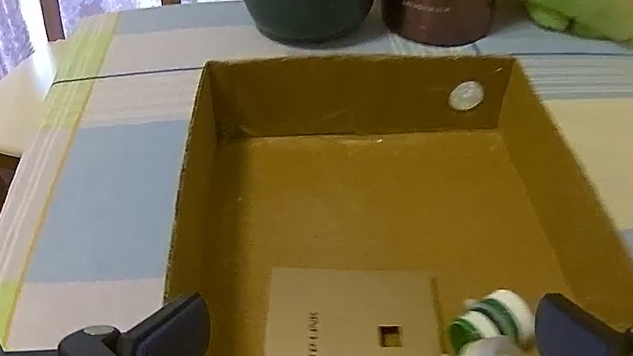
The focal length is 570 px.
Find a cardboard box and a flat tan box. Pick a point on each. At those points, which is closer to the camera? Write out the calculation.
Cardboard box: pixel (571, 167), depth ≈ 31.0 cm
Flat tan box: pixel (350, 341), depth ≈ 27.1 cm
Comparison: 27.1 < 31.0
Answer: flat tan box
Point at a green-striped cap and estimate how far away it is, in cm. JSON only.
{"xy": [498, 317], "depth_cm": 26.0}
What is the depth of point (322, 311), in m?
0.28
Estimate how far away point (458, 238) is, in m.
0.33
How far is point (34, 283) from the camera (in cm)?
28.7
